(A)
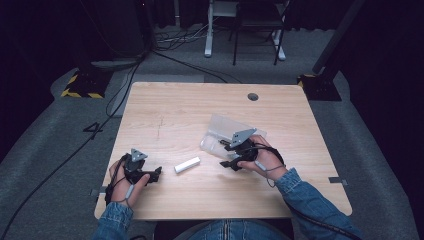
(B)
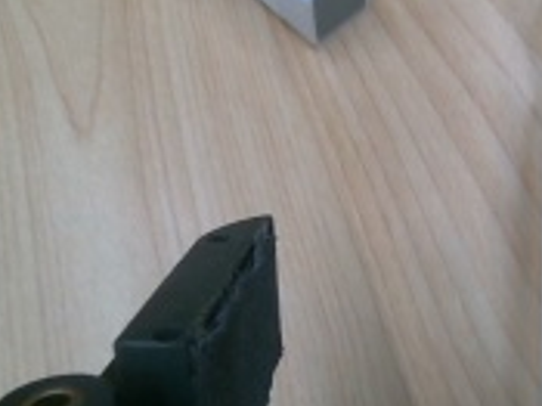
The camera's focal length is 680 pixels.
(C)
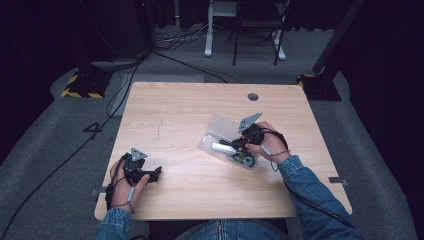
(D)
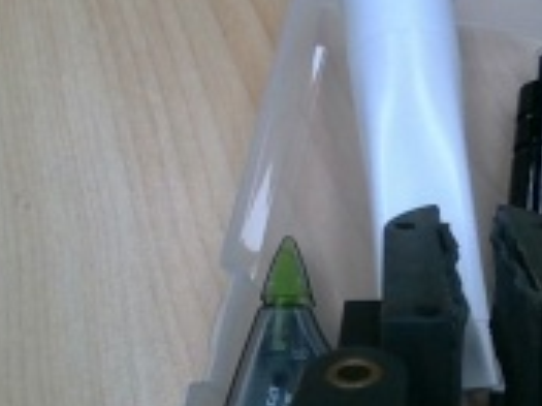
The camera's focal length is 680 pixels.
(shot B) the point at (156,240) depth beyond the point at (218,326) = 8.1 cm
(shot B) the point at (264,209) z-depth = 15.4 cm
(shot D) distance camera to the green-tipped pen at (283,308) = 12.3 cm
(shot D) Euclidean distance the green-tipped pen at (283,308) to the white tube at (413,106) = 4.3 cm
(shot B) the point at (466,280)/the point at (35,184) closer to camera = the point at (466,280)
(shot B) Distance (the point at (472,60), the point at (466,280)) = 5.8 cm
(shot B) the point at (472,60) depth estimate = 16.3 cm
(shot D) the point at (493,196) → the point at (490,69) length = 3.2 cm
